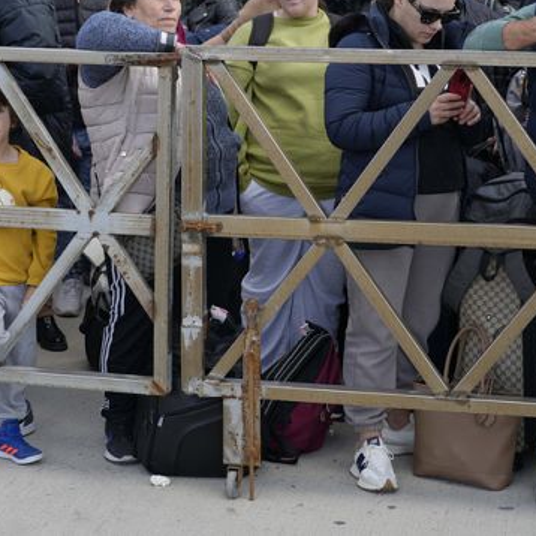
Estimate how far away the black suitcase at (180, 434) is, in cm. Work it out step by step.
Edge pixels: (136, 434), (223, 434)
True span ≈ 28.7 cm
Span in the image = 223 - 136 = 87 px
Focal length ≈ 1260 px
Depth = focal length * true span / span in the image = 1260 * 28.7 / 87 = 415.7 cm
